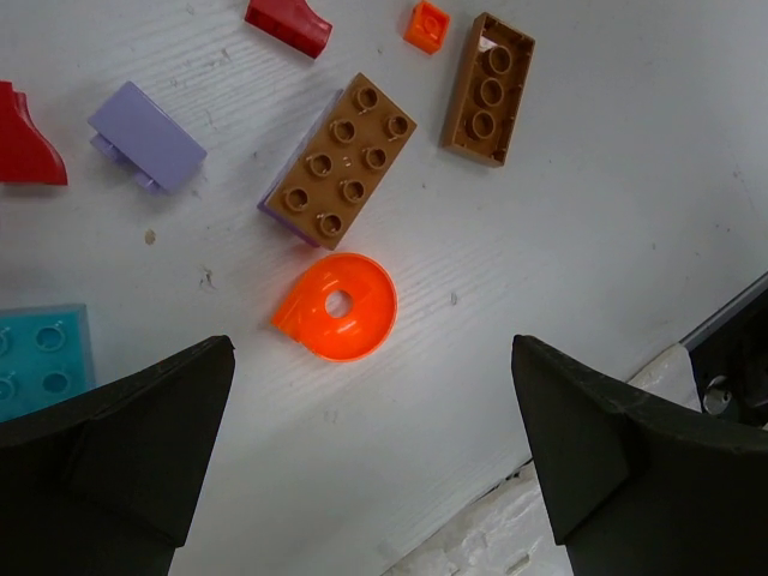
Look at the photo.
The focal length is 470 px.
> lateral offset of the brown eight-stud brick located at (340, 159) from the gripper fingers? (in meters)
left by 0.012 m
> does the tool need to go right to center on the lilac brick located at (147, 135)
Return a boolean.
false
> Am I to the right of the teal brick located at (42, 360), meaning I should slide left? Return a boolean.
true
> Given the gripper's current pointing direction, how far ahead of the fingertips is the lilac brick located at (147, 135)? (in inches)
2.2 in
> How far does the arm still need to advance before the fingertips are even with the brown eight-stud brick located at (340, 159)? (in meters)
0.074 m
